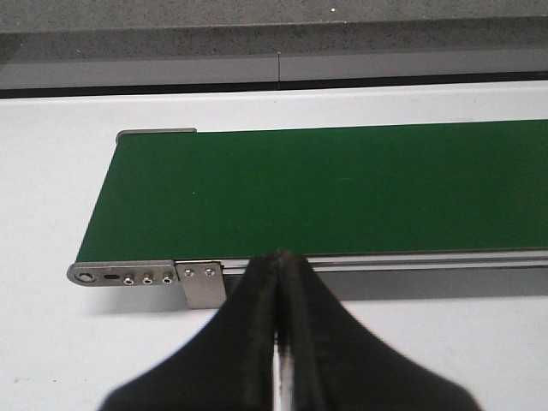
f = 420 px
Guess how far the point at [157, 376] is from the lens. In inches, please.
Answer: 2.5
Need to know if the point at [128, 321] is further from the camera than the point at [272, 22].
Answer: No.
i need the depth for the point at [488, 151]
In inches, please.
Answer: 15.2
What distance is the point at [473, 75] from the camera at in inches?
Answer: 22.7
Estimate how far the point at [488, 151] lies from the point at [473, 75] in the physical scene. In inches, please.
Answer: 9.3
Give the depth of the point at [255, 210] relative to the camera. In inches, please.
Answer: 13.6
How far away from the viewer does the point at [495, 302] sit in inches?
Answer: 14.2
